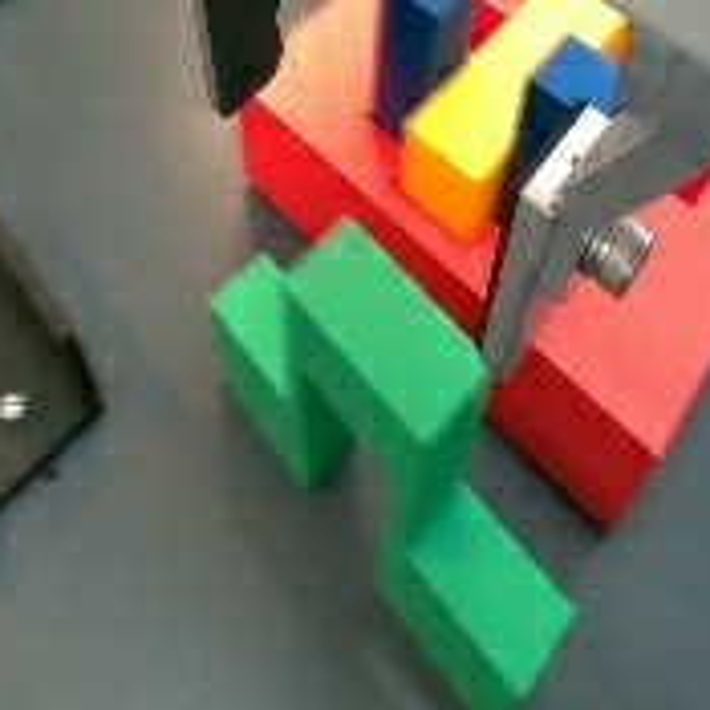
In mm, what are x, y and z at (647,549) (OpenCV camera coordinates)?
(123, 61, 272)

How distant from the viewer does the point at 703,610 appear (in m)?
0.262

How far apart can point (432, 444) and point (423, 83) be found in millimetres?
139

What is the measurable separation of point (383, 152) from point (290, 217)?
0.067m

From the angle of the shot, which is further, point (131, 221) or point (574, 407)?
point (131, 221)

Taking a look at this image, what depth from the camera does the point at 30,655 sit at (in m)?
0.241

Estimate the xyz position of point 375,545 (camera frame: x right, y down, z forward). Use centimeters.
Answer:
(0.8, 5.9, 26.7)

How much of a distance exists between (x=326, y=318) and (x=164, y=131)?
8.87 inches

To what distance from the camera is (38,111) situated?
14.70 inches

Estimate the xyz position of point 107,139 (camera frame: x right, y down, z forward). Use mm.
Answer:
(-146, -96, 364)

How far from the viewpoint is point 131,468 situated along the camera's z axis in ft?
0.905

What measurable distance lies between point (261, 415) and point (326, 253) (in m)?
0.092

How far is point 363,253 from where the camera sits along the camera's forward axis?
0.203 m

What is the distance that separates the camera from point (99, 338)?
0.999 feet

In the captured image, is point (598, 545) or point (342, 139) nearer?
point (598, 545)

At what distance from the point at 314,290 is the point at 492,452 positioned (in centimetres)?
12.8

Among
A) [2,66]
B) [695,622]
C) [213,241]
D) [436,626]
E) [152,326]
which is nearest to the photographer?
[436,626]

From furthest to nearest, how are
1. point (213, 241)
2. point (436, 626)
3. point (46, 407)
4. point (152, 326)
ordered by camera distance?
point (213, 241)
point (152, 326)
point (46, 407)
point (436, 626)

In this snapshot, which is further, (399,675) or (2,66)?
(2,66)

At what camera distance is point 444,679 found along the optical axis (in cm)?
24.5

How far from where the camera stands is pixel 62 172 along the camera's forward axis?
13.83 inches

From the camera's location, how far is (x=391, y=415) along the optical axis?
0.183m

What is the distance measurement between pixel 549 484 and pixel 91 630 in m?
0.196
